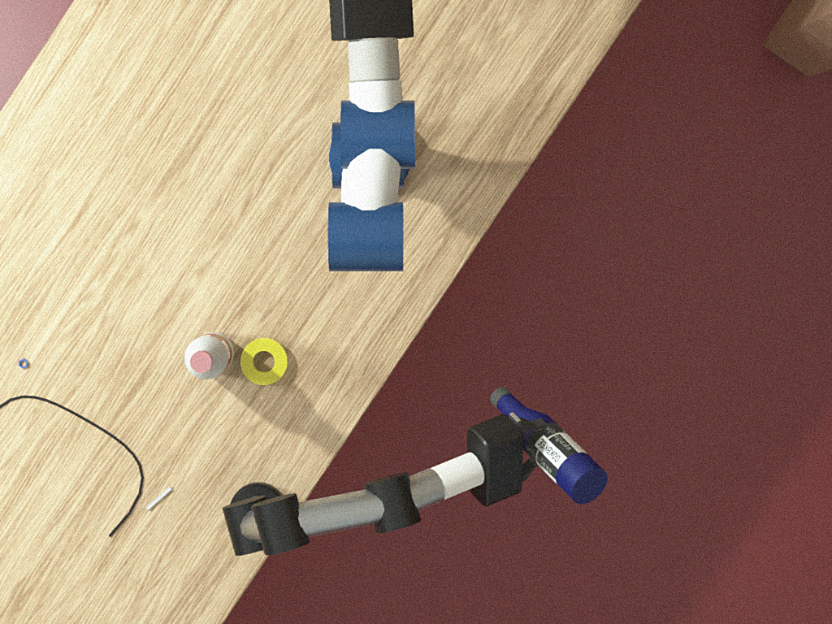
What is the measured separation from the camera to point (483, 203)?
3.949 meters

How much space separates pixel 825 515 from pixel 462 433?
0.630m

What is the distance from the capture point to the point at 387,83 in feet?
11.770

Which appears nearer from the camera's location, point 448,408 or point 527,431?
point 527,431

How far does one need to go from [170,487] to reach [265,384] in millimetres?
206

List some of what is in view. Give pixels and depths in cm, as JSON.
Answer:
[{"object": "bottle", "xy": [209, 355], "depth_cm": 372.6}]

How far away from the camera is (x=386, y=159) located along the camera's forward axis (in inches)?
141.09

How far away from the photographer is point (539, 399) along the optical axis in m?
4.607

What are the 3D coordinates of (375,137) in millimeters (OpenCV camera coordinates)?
(-53, -229, 3577)

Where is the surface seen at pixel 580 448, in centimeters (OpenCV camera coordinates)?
(22.9, 19.0, 378.2)

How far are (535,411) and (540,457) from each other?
83mm

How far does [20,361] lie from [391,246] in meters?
0.691

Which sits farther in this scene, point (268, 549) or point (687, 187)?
point (687, 187)

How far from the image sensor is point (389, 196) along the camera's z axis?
3.582m

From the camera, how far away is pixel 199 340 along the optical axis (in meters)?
3.808

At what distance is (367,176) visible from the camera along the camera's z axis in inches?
140.76

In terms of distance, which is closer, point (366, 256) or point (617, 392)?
point (366, 256)

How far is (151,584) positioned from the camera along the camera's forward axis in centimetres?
397.1
